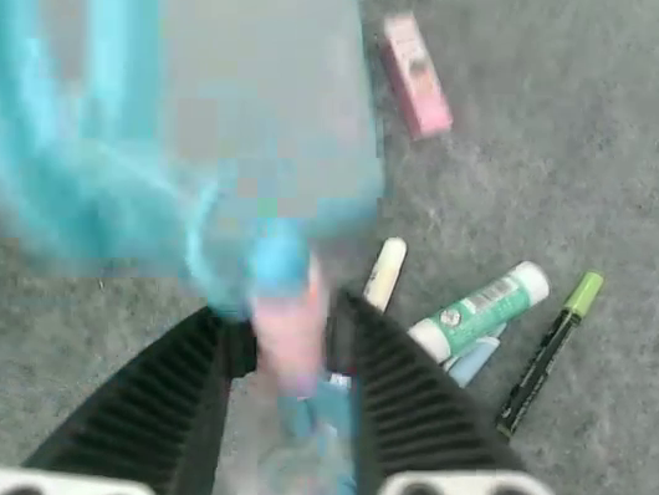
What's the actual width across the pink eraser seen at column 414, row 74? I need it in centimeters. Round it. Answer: 2 cm
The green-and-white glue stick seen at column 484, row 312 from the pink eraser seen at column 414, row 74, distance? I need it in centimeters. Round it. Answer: 12 cm
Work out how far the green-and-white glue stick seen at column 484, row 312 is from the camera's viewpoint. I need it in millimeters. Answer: 263 mm
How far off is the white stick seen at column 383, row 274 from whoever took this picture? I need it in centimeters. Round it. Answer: 27 cm
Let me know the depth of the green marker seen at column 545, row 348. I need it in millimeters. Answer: 282 mm
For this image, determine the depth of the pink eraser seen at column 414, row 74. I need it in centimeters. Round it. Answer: 28 cm
